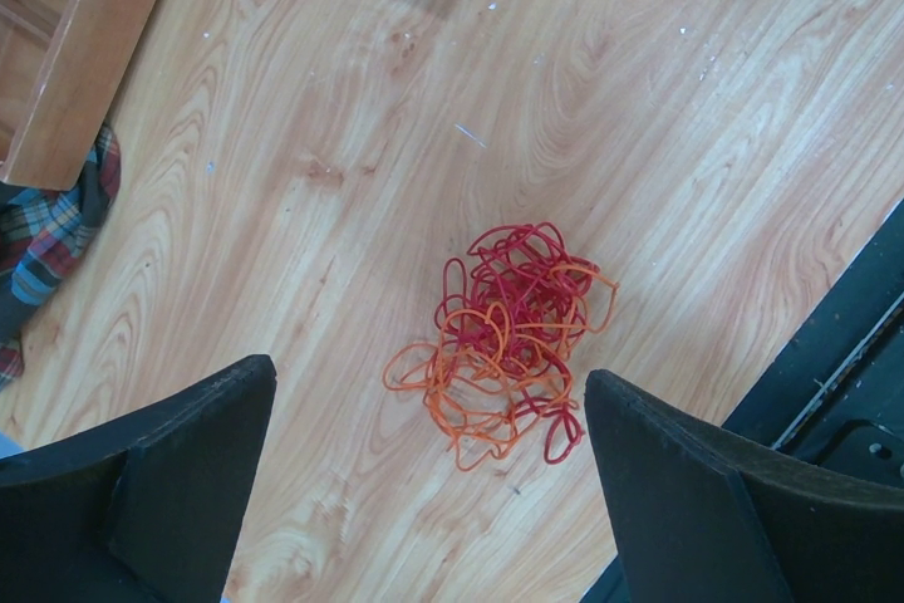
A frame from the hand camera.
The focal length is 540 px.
The straight-line distance between the gripper tips and the wooden divided box located at (4, 65) is 16 in.
